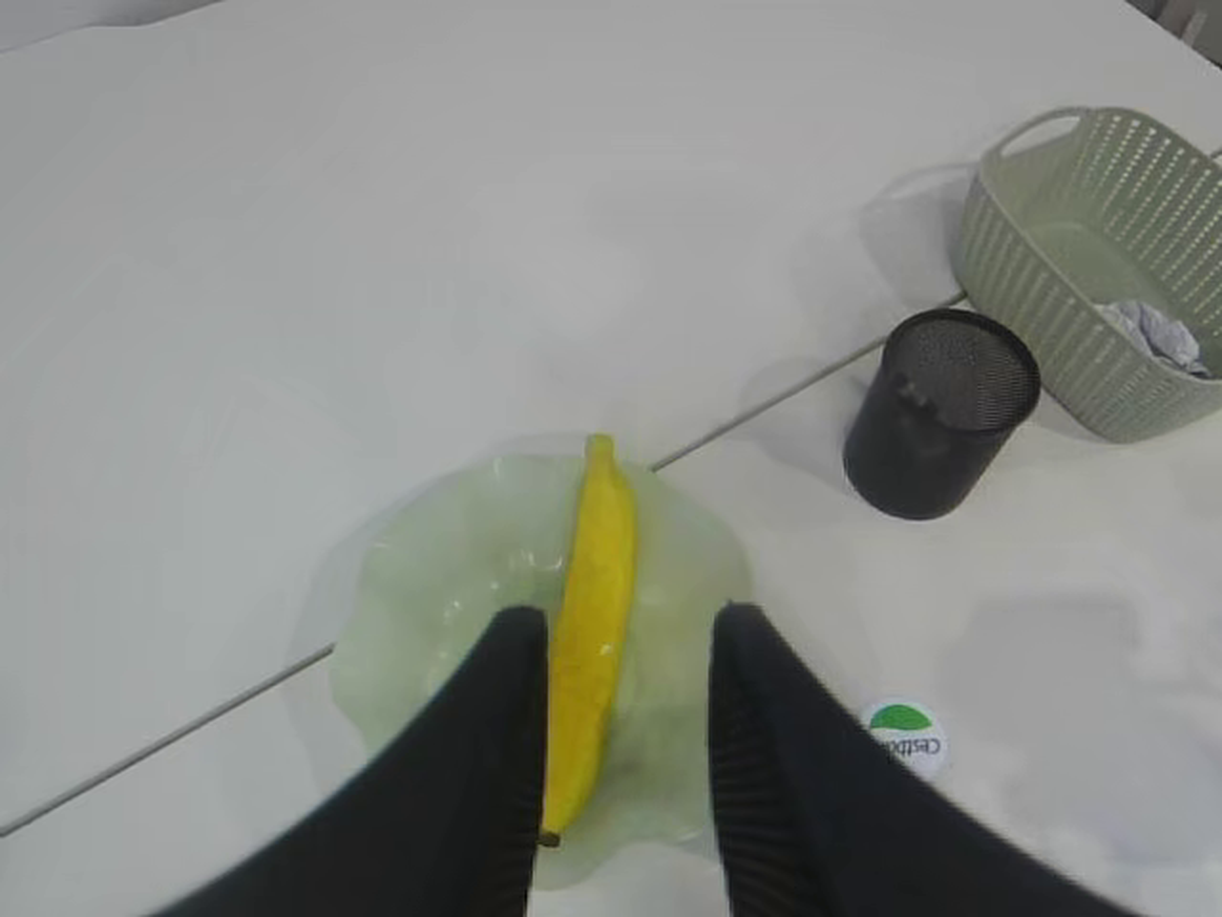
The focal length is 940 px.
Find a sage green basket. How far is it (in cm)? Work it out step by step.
Location: (1100, 214)
Edges: (1088, 109), (1088, 428)
Size in pixels = 428 - 109 = 319 px
Physical size ≈ 21.9 cm
Depth = focal length * physical size / size in pixels = 940 * 21.9 / 319 = 64.5 cm
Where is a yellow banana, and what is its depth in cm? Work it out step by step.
Location: (587, 644)
Edges: (554, 844), (618, 467)
Size in pixels = sqrt((618 - 554)^2 + (844 - 467)^2) = 382 px
Physical size ≈ 18.7 cm
Depth = focal length * physical size / size in pixels = 940 * 18.7 / 382 = 46.0 cm
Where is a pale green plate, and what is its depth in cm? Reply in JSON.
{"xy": [478, 545], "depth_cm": 52.9}
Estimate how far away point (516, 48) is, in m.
0.799
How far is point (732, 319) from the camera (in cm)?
65.3
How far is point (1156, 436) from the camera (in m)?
0.593
